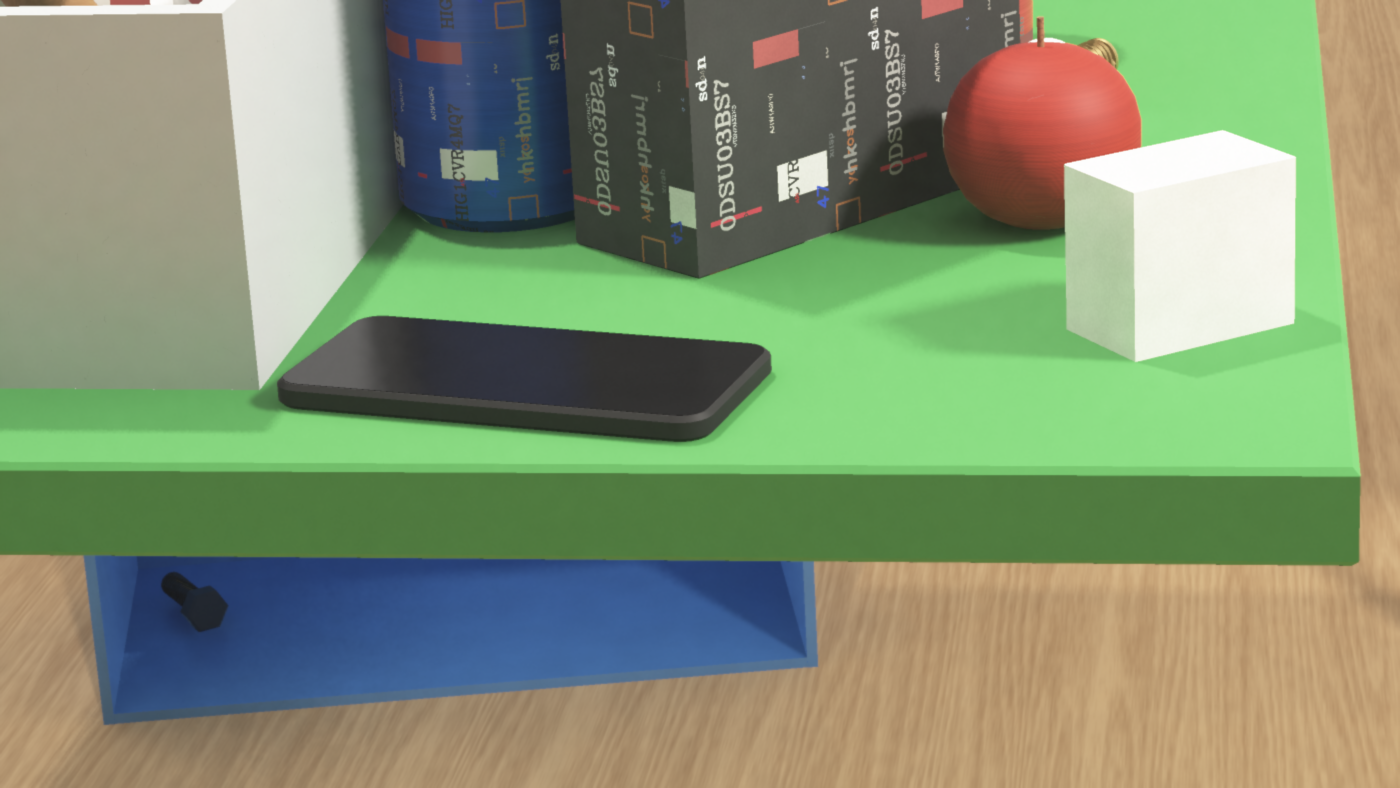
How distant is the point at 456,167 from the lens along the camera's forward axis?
1.221 meters

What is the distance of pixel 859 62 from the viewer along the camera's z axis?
47.28 inches

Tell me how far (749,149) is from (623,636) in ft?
5.106

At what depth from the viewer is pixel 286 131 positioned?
1.119 m

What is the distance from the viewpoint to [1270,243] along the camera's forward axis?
3.567ft

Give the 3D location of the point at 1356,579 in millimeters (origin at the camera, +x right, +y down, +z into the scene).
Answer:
(514, 145, 2757)

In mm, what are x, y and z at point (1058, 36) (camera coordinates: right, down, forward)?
(147, -147, 1446)

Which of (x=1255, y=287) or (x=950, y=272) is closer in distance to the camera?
(x=1255, y=287)

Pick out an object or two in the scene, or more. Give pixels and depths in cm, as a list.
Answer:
- phone (528,377): 106.5 cm

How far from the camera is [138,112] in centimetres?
106.5

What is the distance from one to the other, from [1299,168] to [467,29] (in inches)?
11.87

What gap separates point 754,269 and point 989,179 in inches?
3.32

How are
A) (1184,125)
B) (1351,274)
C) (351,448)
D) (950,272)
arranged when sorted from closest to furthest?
(351,448)
(950,272)
(1184,125)
(1351,274)

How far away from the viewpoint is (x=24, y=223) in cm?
108.4

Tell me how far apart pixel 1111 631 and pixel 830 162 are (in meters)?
1.532

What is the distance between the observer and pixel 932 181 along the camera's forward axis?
1.240 metres

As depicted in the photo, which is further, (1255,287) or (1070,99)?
(1070,99)

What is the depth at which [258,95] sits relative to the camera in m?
1.088
